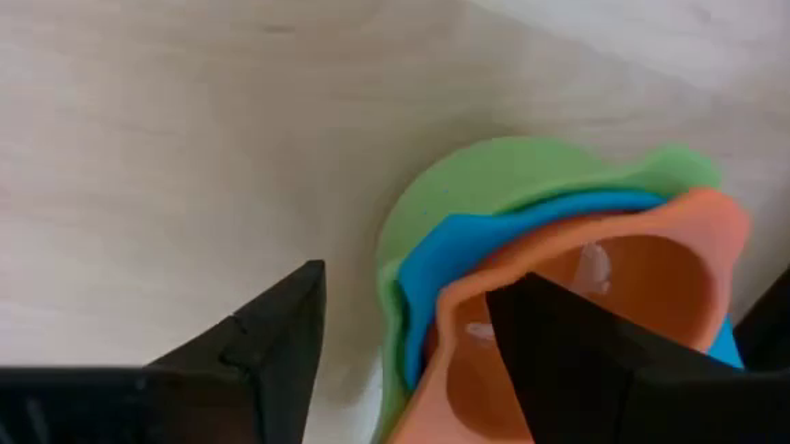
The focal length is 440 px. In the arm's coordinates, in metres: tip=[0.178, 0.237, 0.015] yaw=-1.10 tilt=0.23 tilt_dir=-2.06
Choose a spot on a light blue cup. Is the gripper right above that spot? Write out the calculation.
Light blue cup: pixel (468, 237)
Going straight down, the gripper lands at: (406, 276)
Gap right in the image ≈ 0.005 m
Gap up in the image ≈ 0.028 m
Image right, in the arm's axes = (cos(yaw), sin(yaw)) = (cos(-1.10), sin(-1.10)) = (0.454, -0.891)
Image up, in the arm's axes = (-sin(yaw), cos(yaw)) = (0.891, 0.454)
Move = gap right × image right + gap up × image up = 0.005 × (0.454, -0.891) + 0.028 × (0.891, 0.454) = (0.027, 0.008) m
Target = tip + move = (0.178, 0.237) + (0.027, 0.008) = (0.205, 0.245) m
Distance to move = √(0.027² + 0.008²) = 0.028 m
Lined up (within 0.02 m)? 0.028 ≥ 0.02, so no
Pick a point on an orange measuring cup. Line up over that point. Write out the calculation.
Orange measuring cup: pixel (648, 288)
Going straight down, the gripper lands at: (406, 276)
Gap right in the image ≈ 0.056 m
Gap up in the image ≈ 0.002 m
Image right, in the arm's axes = (cos(yaw), sin(yaw)) = (cos(-1.10), sin(-1.10)) = (0.454, -0.891)
Image up, in the arm's axes = (-sin(yaw), cos(yaw)) = (0.891, 0.454)
Move = gap right × image right + gap up × image up = 0.056 × (0.454, -0.891) + 0.002 × (0.891, 0.454) = (0.027, -0.049) m
Target = tip + move = (0.178, 0.237) + (0.027, -0.049) = (0.205, 0.188) m
Distance to move = √(0.027² + (-0.049)²) = 0.056 m
Already lined up (within 0.02 m)? 0.056 ≥ 0.02, so no
